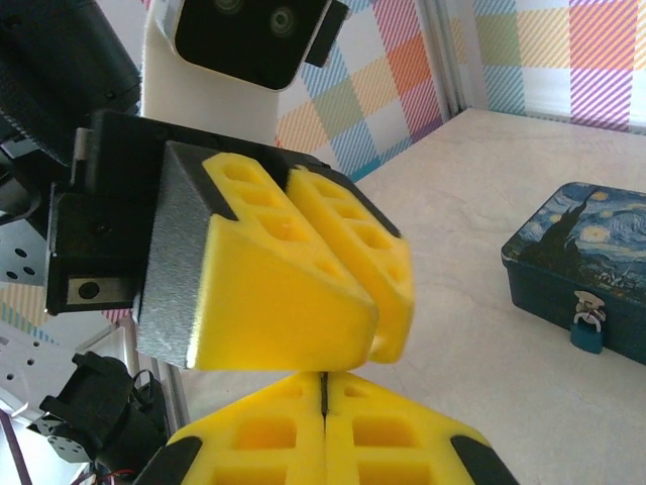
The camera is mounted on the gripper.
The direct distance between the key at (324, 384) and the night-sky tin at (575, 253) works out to 35.1 cm.
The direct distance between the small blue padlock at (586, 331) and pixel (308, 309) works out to 36.0 cm.
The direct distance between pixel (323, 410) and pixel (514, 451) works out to 32.6 cm.
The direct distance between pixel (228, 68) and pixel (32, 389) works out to 37.2 cm.
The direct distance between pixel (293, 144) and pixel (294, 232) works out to 66.8 cm.
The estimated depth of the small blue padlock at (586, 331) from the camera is 34.3 cm.
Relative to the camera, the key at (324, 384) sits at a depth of 8.2 cm.
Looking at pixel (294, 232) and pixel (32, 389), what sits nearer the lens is pixel (294, 232).
